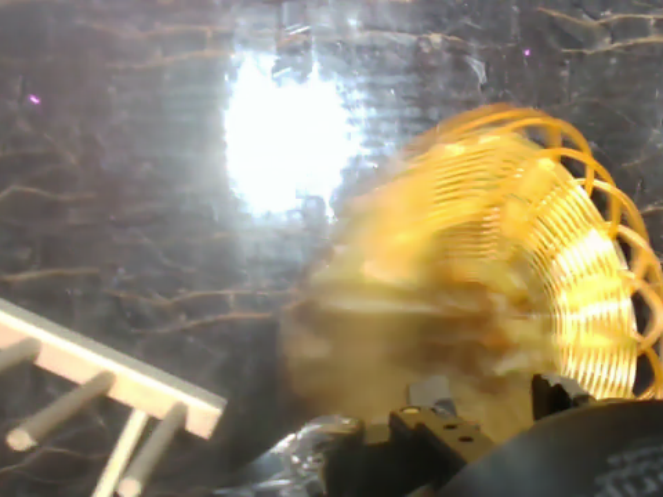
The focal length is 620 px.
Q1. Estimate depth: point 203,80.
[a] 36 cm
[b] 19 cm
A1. a

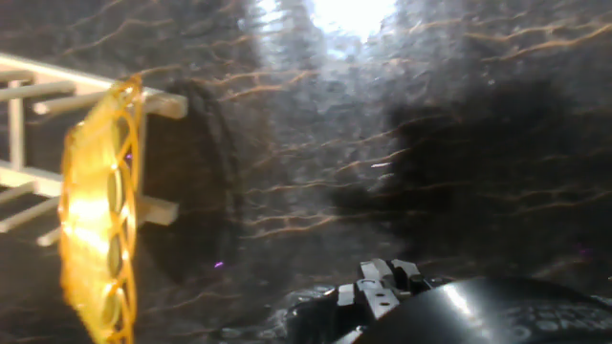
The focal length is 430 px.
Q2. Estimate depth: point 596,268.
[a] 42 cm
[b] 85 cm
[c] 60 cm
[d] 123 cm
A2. a

